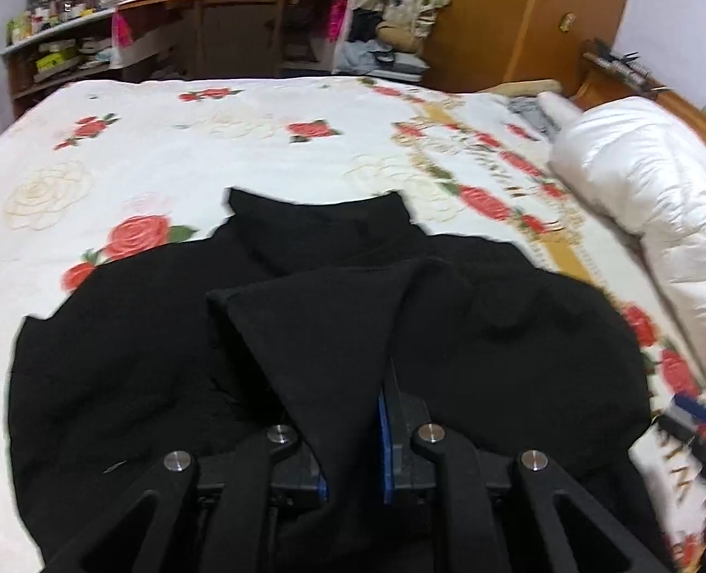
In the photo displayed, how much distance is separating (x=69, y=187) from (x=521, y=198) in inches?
31.32

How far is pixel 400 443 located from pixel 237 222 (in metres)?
0.276

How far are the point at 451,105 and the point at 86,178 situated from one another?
985mm

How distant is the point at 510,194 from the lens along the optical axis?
57.6 cm

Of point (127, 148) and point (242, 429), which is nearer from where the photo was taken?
point (242, 429)

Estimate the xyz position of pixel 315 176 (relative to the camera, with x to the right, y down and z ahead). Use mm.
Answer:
(-56, -164, 485)

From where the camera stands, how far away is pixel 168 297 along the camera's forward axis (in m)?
0.245

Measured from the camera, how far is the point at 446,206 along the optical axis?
1.616 ft

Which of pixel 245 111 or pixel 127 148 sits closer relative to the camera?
pixel 127 148

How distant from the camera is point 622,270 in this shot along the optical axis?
0.499 m

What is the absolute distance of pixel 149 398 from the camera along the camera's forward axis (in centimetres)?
17.8

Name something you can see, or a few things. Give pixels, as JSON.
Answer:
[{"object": "large black fabric garment", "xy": [522, 341]}]

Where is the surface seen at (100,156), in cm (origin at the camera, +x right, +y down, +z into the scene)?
(-44.6, -22.6, 44.0)

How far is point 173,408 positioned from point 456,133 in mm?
818

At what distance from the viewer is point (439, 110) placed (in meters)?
0.860

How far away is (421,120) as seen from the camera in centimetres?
76.5

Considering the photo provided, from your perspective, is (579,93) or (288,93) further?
(579,93)

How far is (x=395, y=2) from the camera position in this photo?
4.090 feet
